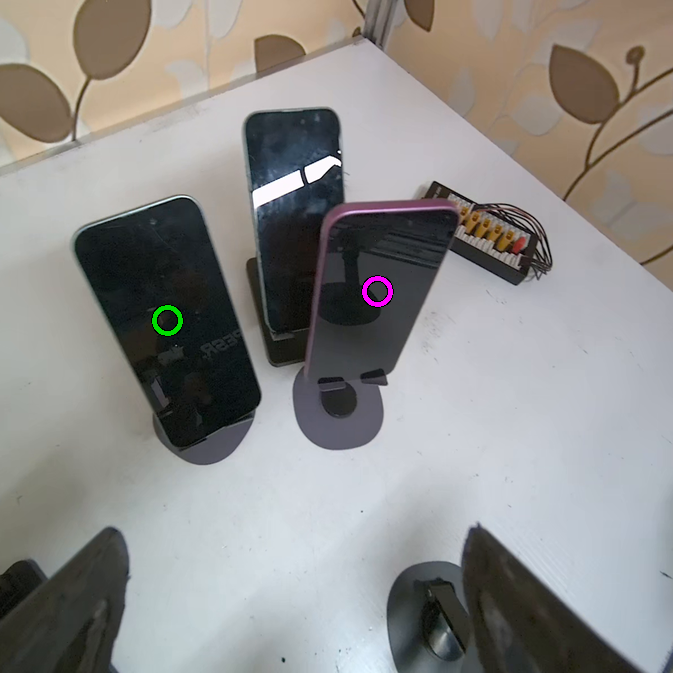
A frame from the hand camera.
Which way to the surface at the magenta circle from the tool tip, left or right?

Right

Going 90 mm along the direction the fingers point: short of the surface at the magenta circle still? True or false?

True

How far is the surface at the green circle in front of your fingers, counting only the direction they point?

142 mm

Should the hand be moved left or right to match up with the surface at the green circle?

Left

